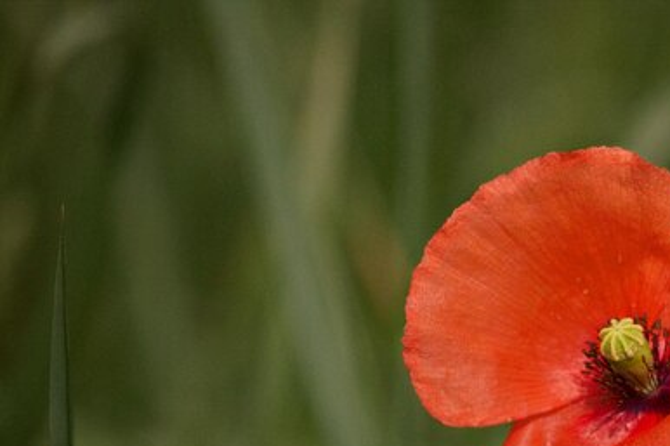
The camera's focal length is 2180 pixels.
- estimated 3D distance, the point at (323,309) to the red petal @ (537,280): 8 cm
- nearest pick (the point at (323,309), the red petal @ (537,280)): The red petal @ (537,280)
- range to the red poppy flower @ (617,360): 25 cm
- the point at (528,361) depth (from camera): 26 cm
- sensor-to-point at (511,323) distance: 26 cm
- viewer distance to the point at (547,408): 26 cm
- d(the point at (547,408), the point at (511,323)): 1 cm
